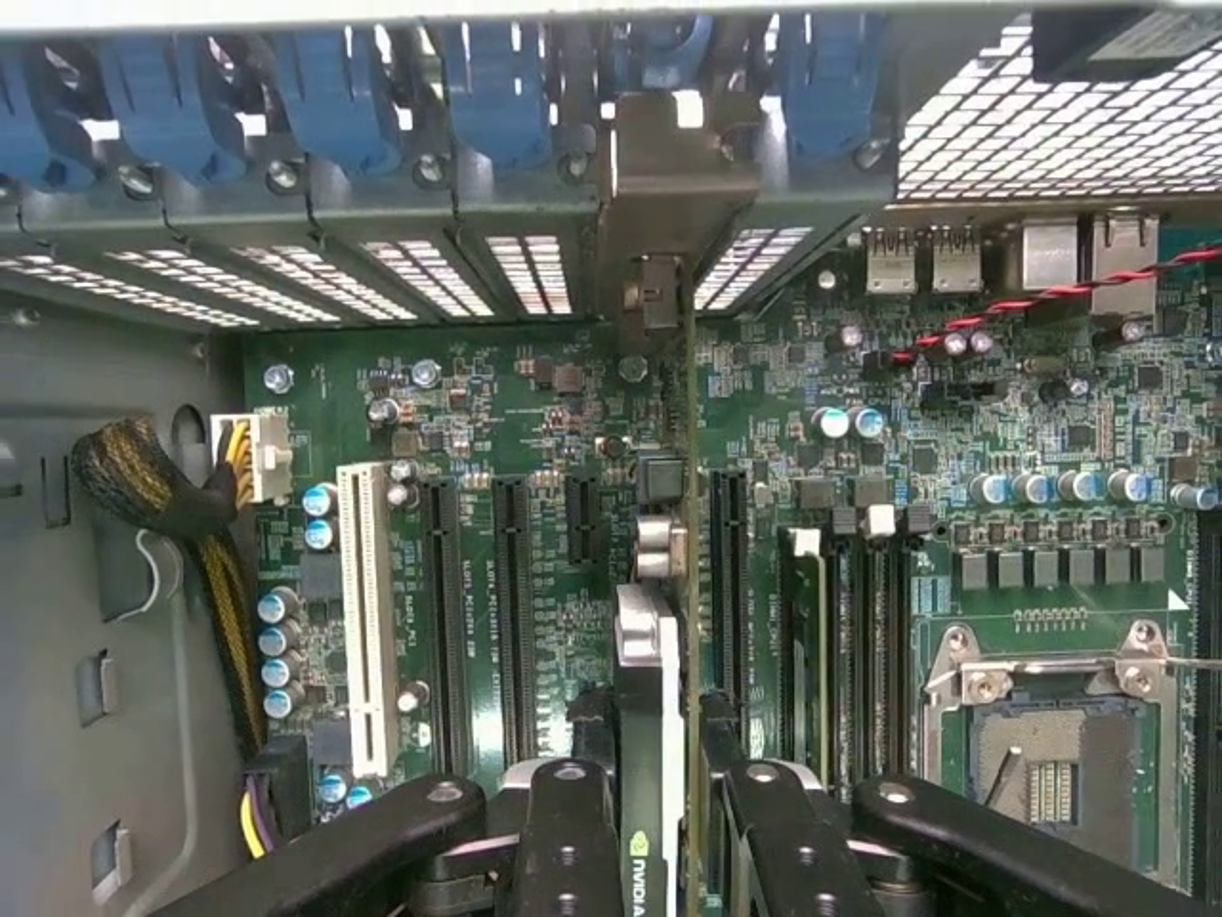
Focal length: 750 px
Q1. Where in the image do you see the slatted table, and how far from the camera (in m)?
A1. no slatted table visible

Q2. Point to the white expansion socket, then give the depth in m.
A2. <363, 597>, 0.206 m

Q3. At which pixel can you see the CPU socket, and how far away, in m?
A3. <1041, 736>, 0.220 m

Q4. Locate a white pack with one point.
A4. not found

